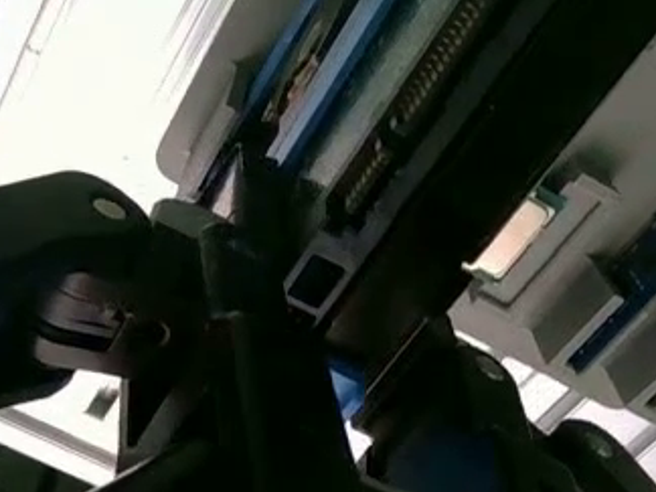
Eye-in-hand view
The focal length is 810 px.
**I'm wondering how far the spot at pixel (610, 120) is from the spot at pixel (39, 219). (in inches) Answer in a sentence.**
distance from the spot at pixel (39, 219) to the spot at pixel (610, 120) is roughly 8.2 in

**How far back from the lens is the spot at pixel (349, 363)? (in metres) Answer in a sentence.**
The spot at pixel (349, 363) has a depth from the camera of 0.134 m.

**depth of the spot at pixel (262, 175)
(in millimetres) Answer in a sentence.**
The z-distance from the camera to the spot at pixel (262, 175) is 156 mm.

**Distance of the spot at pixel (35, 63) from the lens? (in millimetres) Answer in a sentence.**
The spot at pixel (35, 63) appears at a camera distance of 258 mm.

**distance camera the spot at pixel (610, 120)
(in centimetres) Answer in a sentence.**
From where the picture was taken, the spot at pixel (610, 120) is about 26.3 cm away.

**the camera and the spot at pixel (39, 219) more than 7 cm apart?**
yes

